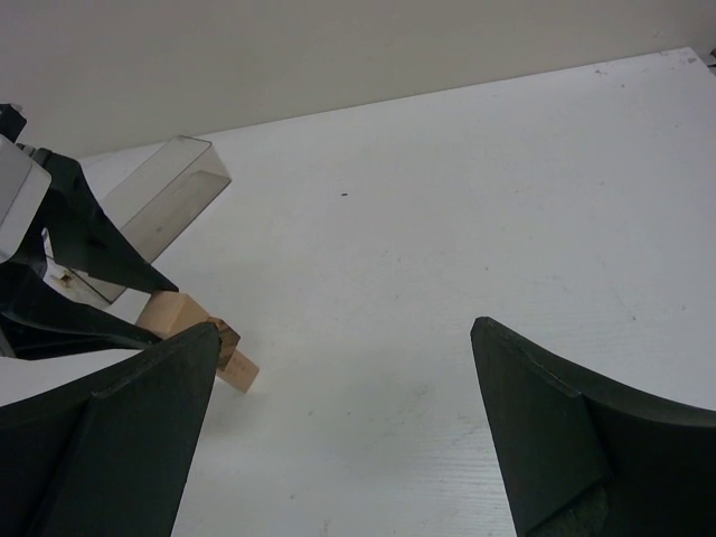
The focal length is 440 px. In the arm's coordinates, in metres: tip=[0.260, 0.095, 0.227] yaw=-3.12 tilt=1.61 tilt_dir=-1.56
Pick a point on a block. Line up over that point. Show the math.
Block: pixel (239, 371)
Going straight down, the gripper lands at: (429, 498)
Error right in the picture ≈ -0.143 m
Error up in the picture ≈ 0.099 m
Picture right, in the arm's axes = (cos(yaw), sin(yaw)) = (cos(-3.12), sin(-3.12)) = (-1.000, -0.022)
Picture up, in the arm's axes = (-sin(yaw), cos(yaw)) = (0.022, -1.000)
Move = error right × picture right + error up × picture up = -0.143 × (-1.000, -0.022) + 0.099 × (0.022, -1.000) = (0.145, -0.096) m
New position = tip + move = (0.260, 0.095) + (0.145, -0.096) = (0.405, -0.001) m
Distance to move = √(0.145² + (-0.096)²) = 0.174 m
Lined up before moving (within 0.02 m)? 0.174 ≥ 0.02, so no
